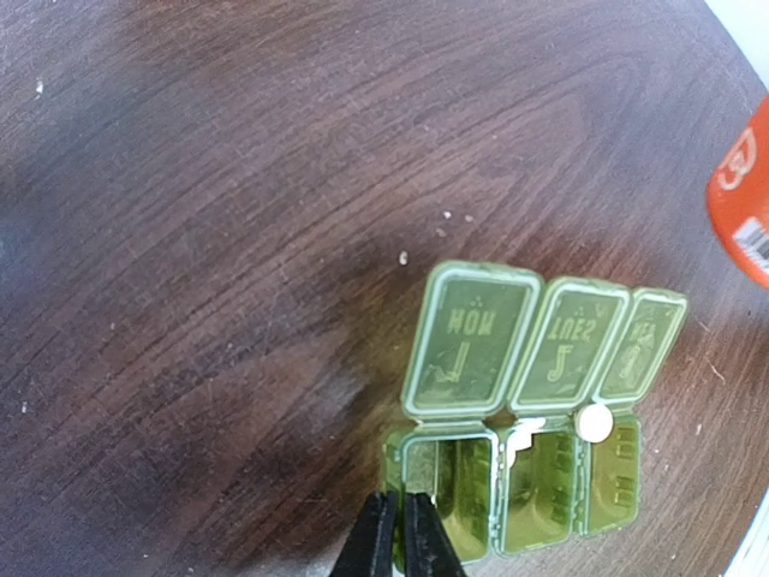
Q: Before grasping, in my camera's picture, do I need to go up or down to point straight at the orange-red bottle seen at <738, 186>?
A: The answer is up.
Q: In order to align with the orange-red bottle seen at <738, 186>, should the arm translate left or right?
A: Pretty sure it's right.
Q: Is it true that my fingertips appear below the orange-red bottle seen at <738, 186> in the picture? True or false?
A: True.
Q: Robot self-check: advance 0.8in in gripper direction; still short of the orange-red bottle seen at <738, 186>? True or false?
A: True.
